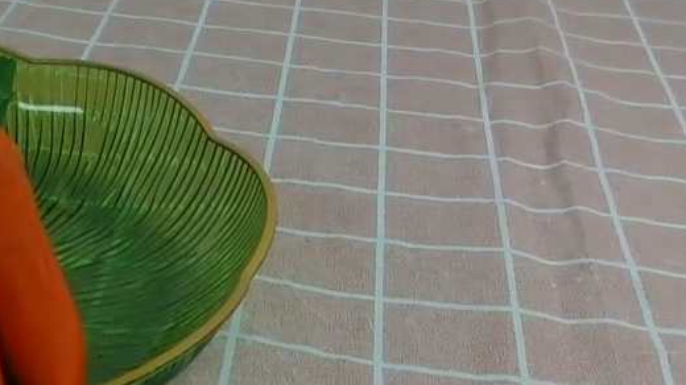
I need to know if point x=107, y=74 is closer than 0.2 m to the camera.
Nope

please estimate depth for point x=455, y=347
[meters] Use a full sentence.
In camera coordinates, point x=455, y=347 has a depth of 0.402 m.

